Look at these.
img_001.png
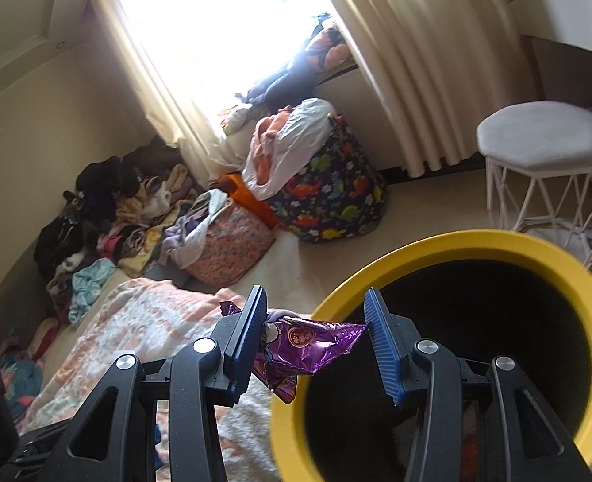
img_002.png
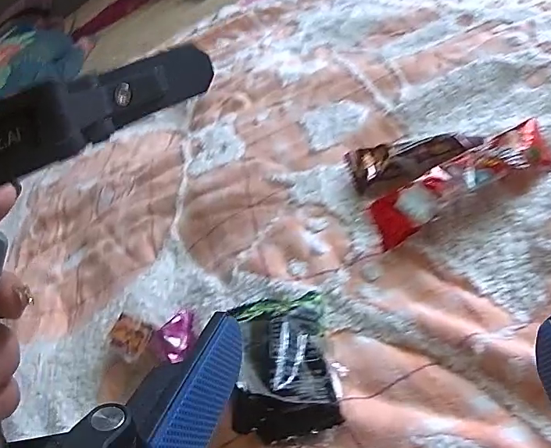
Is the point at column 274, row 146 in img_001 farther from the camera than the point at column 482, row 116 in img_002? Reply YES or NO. YES.
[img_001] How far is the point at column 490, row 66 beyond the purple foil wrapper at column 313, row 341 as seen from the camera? 51.2 centimeters.
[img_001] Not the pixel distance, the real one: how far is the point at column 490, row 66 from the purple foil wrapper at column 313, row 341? 107.0 centimeters.
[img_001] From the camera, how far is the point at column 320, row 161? 100.7 centimeters.
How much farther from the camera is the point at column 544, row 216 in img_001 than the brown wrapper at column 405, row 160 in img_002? 36.6 centimeters.
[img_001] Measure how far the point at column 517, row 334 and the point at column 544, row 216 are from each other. 77.2 centimeters.
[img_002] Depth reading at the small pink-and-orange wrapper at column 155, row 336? 23.0 centimeters.
